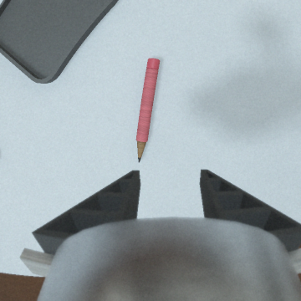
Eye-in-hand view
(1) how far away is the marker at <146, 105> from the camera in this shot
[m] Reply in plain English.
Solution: Measured from the camera, the marker at <146, 105> is 0.202m away.
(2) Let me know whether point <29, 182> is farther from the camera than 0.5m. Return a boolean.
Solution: false
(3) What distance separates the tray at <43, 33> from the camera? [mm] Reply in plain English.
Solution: The z-distance from the camera to the tray at <43, 33> is 189mm.
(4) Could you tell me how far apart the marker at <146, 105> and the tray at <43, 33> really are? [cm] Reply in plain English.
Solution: The estimated distance from the tray at <43, 33> to the marker at <146, 105> is 15.3cm.
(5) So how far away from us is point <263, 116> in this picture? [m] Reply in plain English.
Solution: The distance from the camera to point <263, 116> is 0.214m.
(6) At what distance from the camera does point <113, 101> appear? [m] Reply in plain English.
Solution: The depth of point <113, 101> is 0.214m.
